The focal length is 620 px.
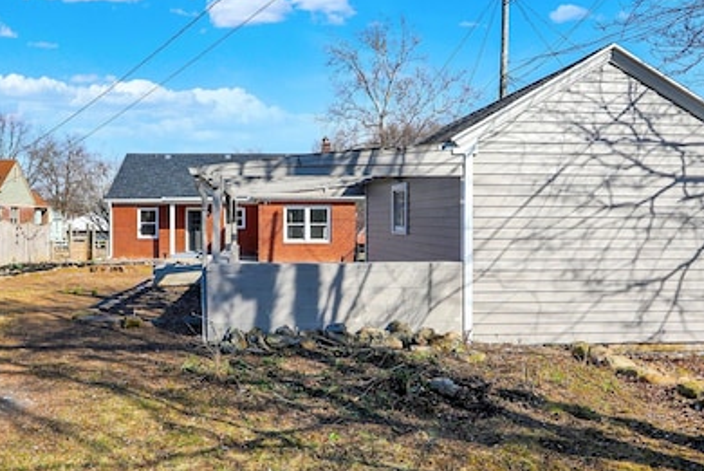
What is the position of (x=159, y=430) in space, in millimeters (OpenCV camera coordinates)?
(-1552, 1571, 4855)

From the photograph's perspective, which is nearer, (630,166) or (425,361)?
(425,361)

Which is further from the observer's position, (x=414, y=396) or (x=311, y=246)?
(x=311, y=246)

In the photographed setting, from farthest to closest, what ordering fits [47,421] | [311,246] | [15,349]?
[311,246] → [15,349] → [47,421]

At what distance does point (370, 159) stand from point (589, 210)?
128 inches

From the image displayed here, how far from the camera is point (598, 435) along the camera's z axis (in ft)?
17.8

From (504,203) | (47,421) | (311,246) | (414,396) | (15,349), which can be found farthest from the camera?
(311,246)

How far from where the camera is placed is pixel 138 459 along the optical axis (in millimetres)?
4306

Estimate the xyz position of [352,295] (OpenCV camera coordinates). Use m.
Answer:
(-0.02, 0.82, 8.67)

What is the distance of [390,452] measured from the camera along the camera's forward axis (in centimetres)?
471

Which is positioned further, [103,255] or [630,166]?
[103,255]

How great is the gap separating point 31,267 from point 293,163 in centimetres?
1455

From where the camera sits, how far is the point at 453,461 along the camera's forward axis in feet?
15.2

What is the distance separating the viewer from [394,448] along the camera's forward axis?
4794 millimetres

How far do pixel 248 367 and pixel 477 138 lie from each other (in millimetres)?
4480

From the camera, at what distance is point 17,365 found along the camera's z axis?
6514 millimetres

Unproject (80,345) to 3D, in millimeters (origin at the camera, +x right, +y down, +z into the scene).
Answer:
(-3534, 1437, 7688)

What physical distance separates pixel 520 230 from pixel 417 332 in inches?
81.8

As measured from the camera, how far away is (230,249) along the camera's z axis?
1116 centimetres

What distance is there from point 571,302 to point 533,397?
325 centimetres

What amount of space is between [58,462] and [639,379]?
20.2 ft

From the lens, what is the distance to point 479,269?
895cm

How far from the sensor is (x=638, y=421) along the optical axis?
5.91 meters
